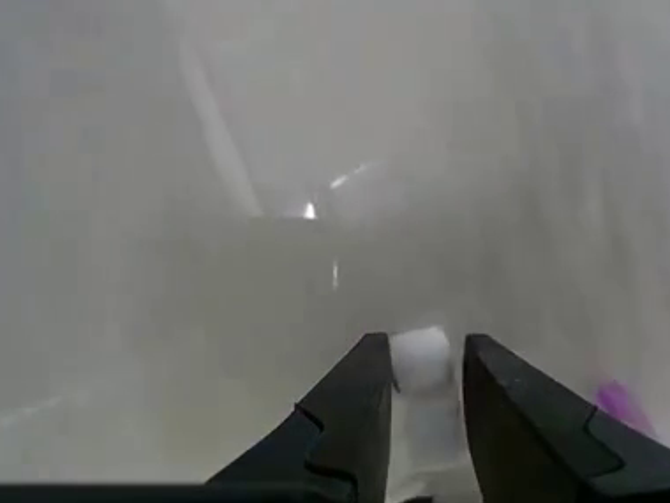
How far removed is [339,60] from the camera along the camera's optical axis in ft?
0.373

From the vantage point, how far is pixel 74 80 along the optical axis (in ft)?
0.410

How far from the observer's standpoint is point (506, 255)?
0.112 meters

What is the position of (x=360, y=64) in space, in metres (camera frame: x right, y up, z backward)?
(0.005, 0.036, -0.113)

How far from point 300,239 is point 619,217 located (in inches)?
2.50

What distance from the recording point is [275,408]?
12.6 cm

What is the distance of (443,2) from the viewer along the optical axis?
0.356ft

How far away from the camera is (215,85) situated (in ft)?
0.391

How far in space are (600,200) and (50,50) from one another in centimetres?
11.6

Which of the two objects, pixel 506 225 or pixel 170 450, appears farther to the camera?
pixel 170 450

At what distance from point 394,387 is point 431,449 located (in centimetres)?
1.6

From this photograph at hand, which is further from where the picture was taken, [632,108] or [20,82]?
[20,82]

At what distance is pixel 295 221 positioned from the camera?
120mm

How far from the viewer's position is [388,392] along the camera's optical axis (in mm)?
86

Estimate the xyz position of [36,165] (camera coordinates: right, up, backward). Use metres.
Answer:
(-0.064, 0.018, -0.129)

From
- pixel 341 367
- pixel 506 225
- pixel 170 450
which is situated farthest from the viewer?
pixel 170 450

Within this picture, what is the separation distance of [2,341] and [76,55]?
66 mm

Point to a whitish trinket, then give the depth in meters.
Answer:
(424,380), 0.117 meters
